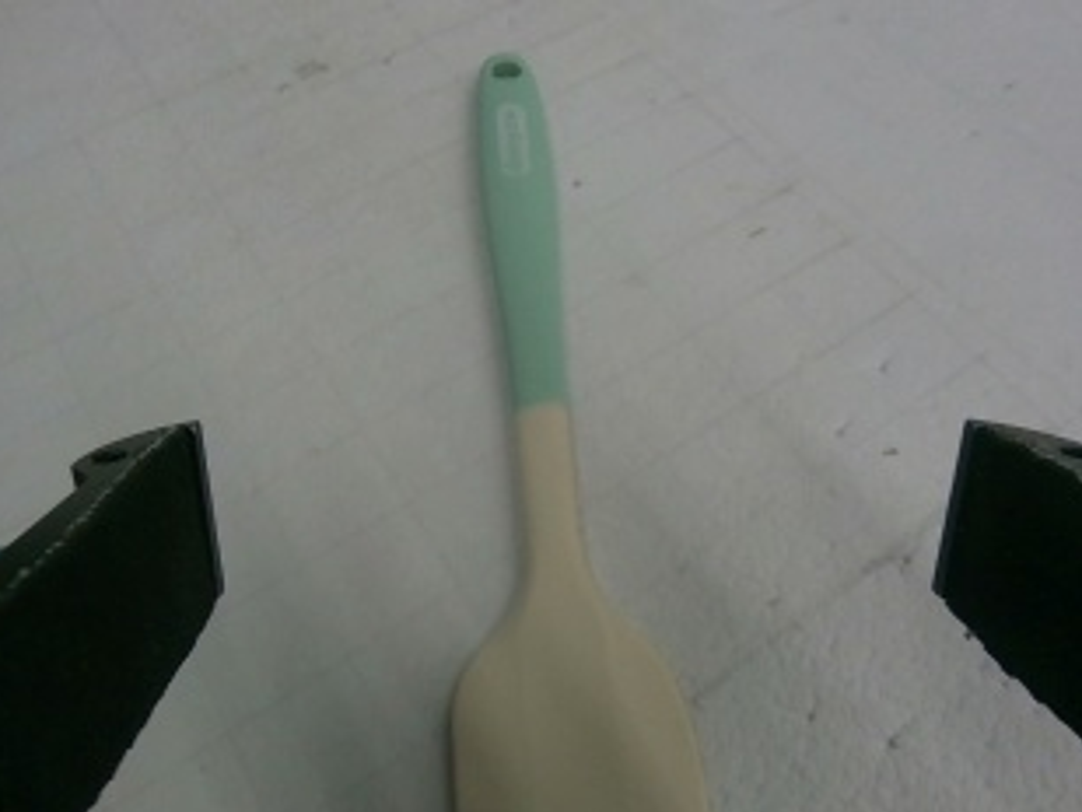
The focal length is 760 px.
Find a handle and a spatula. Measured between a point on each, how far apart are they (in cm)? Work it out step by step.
Handle: pixel (516, 166), depth ~ 18.9 cm
Spatula: pixel (572, 736), depth ~ 12.9 cm
Offset across the image ~ 11.7 cm
Depth offset = 18.9 - 12.9 = 6.0 cm
Total distance = sqrt(offset across the image**2 + depth offset**2) = sqrt(11.7**2 + 6.0**2) = 13.1 cm
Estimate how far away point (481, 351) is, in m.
0.166
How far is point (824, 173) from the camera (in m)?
0.186
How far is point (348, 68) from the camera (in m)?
0.208
